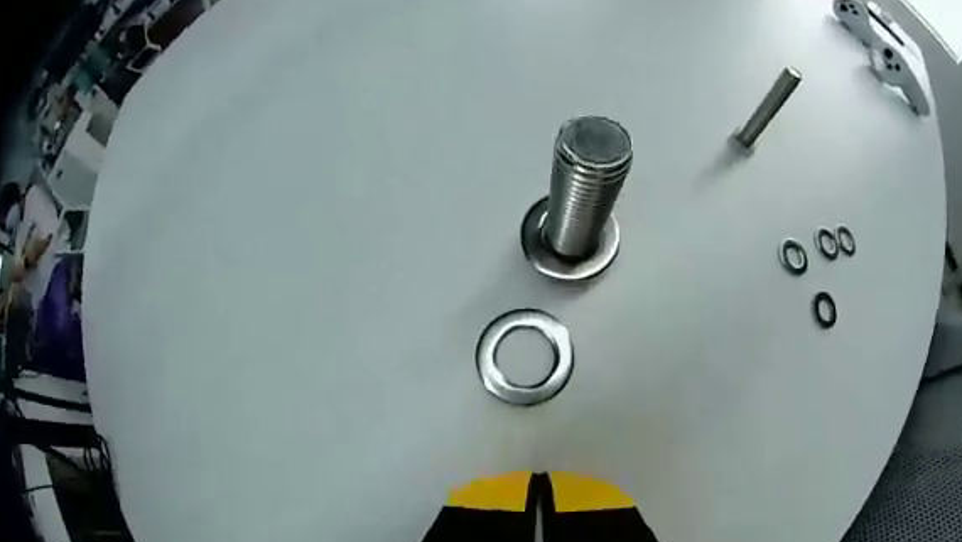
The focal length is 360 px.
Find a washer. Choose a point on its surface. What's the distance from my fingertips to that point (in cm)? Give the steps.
Where the fingertips would meet: pixel (526, 452), depth ≈ 12.4 cm
Washer: pixel (524, 318), depth ≈ 13.5 cm
Forward = object depth - fingertip depth = 13.5 - 12.4 = 1.1 cm
Right of the fingertips ≈ -0.1 cm
Down from the fingertips ≈ -4.9 cm
Distance = sqrt(forward^2 + right^2 + down^2) = sqrt(1.1^2 + (-0.1)^2 + (-4.9)^2) = 5.0 cm
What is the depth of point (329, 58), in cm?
17.5
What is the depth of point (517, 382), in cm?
13.0
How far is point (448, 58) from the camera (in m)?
0.17
